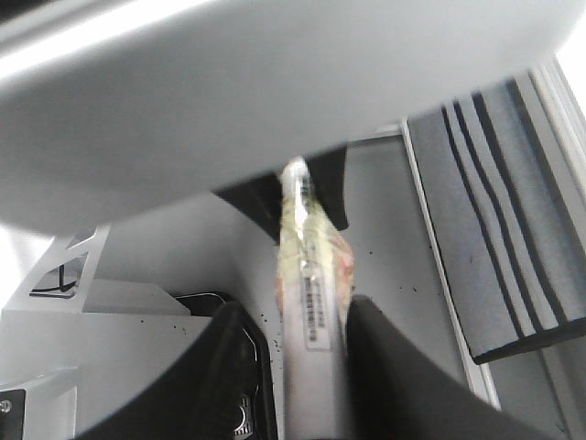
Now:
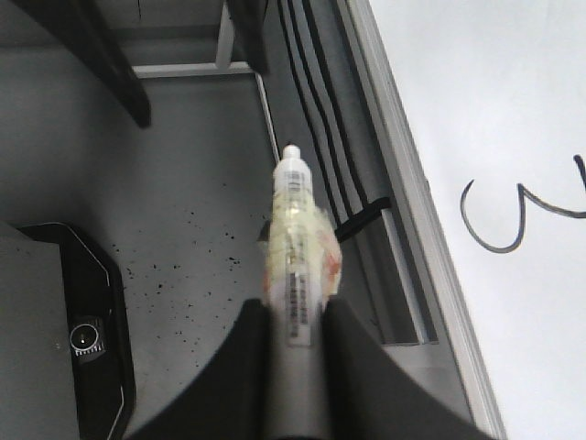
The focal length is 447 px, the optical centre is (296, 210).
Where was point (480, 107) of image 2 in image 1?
out of view
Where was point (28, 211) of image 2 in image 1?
[190, 279]
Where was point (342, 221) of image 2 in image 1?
[527, 333]
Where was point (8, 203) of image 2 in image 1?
[174, 271]
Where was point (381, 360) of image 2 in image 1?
on the gripper
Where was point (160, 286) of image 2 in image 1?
hidden
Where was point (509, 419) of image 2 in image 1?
out of view
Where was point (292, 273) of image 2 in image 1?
moved
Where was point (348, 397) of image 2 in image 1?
on the gripper
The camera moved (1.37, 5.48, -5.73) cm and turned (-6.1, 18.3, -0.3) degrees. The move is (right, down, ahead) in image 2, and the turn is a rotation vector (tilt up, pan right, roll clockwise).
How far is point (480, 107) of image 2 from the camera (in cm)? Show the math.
In image 1: out of view, so can't triangulate
Estimated depth ≈ 32.1 cm
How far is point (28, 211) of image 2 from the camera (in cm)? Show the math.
In image 1: (190, 279)
Lens distortion: small
Corrected for the turn = (190, 279) rotated by (6.1, -18.3, 0.3) degrees = (23, 236)
Shift in y = 236 - 211 = 25 px
Pixels from centre = 236 - 210 = 26 px
Depth = (focal length · move down - pixels from centre · move ahead) / shift = (447 · 5.48 - 26 · (-5.73)) / 25 = (2449.56 - (-148.98)) / 25 = 2598.54 / 25 = 103.9 cm
